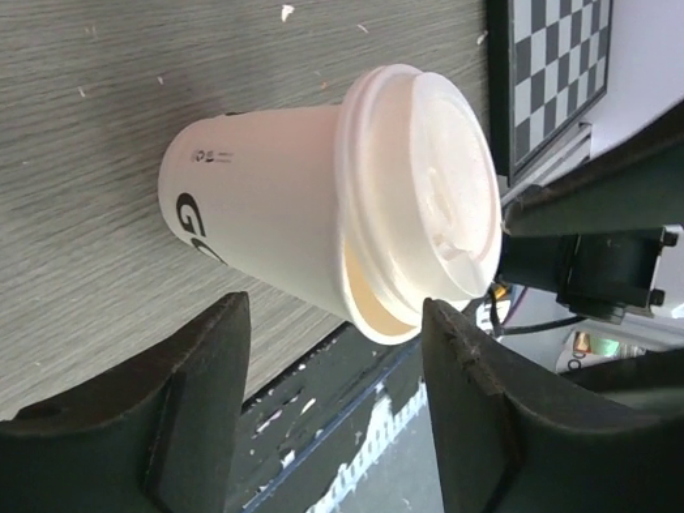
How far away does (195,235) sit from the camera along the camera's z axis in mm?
230

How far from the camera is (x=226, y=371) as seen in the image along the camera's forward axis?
11.5cm

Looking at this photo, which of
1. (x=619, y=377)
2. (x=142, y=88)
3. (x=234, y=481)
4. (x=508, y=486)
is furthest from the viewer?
(x=234, y=481)

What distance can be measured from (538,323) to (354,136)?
580mm

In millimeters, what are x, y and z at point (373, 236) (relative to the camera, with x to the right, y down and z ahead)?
(9, -6, 163)

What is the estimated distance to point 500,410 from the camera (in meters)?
0.075

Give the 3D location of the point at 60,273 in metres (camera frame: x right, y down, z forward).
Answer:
(-0.106, 0.006, 0.213)

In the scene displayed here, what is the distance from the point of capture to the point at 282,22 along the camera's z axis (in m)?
0.276

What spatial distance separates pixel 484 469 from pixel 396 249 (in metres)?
0.091

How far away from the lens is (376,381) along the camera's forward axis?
41.6 centimetres

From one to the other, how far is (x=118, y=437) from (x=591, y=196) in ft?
0.469

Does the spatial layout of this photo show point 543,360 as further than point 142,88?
Yes

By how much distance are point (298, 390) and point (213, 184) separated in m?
0.176

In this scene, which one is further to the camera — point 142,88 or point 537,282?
point 537,282

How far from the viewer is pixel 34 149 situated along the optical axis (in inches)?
7.72

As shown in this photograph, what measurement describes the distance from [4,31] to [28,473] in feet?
0.595

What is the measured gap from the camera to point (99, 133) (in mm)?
214

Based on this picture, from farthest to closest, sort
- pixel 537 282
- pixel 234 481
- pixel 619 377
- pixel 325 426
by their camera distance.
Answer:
pixel 537 282 → pixel 325 426 → pixel 234 481 → pixel 619 377

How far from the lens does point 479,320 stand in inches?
21.77

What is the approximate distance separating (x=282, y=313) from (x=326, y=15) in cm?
16.6

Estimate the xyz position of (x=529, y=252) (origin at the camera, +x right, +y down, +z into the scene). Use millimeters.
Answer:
(169, -4, 507)

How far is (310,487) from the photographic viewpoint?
1.218ft

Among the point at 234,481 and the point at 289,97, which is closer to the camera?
the point at 289,97
